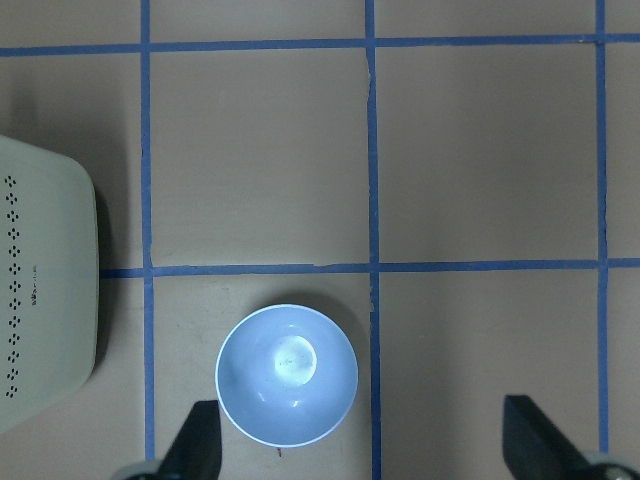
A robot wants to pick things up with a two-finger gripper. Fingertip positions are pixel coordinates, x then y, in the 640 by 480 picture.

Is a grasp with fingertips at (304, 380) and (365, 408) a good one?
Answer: Yes

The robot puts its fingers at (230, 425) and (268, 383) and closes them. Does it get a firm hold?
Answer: Yes

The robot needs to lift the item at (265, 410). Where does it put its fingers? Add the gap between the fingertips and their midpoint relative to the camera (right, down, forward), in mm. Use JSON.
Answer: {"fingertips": [[312, 376], [363, 391]], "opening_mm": 53, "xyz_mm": [15, 143, 466]}

